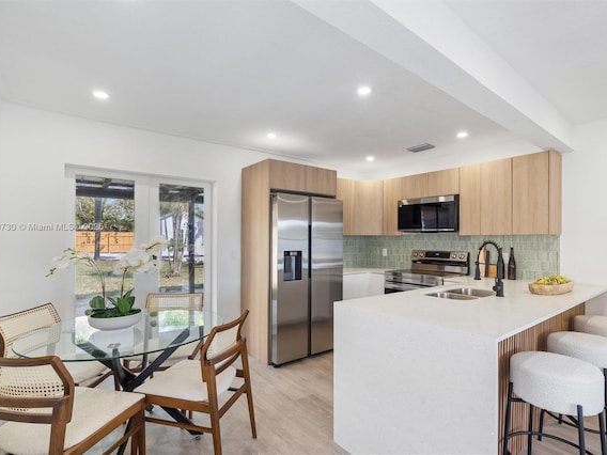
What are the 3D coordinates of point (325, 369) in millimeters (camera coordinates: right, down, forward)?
(225, 1443, 3461)

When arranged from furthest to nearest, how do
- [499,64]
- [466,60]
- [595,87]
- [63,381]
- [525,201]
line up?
[525,201]
[595,87]
[499,64]
[466,60]
[63,381]

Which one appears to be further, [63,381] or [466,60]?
[466,60]

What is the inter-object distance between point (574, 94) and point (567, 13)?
3.88 feet

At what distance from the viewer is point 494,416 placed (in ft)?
4.84

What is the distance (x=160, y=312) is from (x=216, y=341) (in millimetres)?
1401

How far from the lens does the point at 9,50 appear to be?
2.03 meters

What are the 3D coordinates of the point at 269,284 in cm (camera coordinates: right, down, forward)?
(-35, 60, 358)

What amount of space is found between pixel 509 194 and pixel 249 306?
304 cm

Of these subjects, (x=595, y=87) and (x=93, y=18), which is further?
(x=595, y=87)

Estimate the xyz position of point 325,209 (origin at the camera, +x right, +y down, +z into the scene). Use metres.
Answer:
(0.25, -0.20, 3.90)

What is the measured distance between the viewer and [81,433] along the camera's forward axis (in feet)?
4.94

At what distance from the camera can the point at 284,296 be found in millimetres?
3591

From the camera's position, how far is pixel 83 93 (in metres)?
2.60

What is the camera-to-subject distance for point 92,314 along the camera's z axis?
7.00 ft

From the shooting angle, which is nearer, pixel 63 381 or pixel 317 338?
pixel 63 381

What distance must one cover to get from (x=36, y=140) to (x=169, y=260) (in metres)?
1.59

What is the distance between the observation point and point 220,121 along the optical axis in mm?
3201

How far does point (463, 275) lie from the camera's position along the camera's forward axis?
415cm

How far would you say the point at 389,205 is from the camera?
477cm

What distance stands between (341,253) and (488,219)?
1667 mm

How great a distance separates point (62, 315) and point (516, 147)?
4.83 meters

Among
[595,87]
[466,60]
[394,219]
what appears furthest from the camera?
[394,219]
